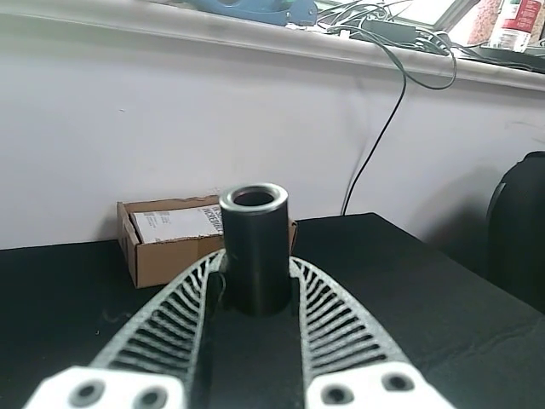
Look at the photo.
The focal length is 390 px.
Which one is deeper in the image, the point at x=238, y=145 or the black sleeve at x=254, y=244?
the point at x=238, y=145

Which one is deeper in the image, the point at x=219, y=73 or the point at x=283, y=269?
the point at x=219, y=73

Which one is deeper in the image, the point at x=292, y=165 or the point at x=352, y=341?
the point at x=292, y=165

